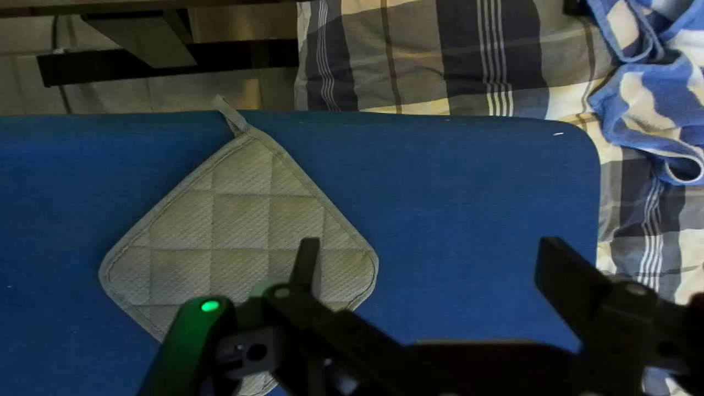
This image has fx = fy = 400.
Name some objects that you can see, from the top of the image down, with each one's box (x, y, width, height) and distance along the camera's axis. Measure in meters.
plaid bedding: [295, 0, 409, 304]; 0.625 m
blue and white towel: [588, 0, 116, 185]; 0.678 m
gray quilted pot holder: [100, 98, 278, 242]; 0.388 m

